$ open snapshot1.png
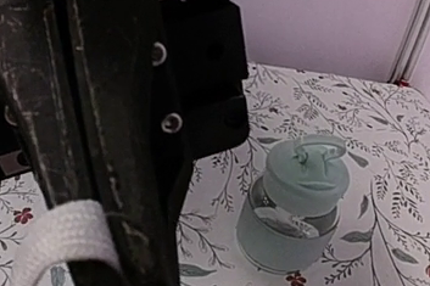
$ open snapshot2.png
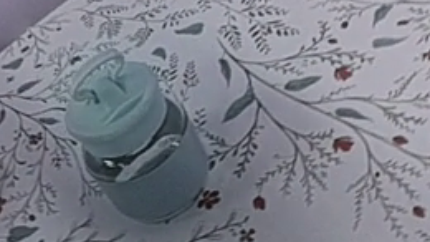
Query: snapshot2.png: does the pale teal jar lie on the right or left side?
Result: left
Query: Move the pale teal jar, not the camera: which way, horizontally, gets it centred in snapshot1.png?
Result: left
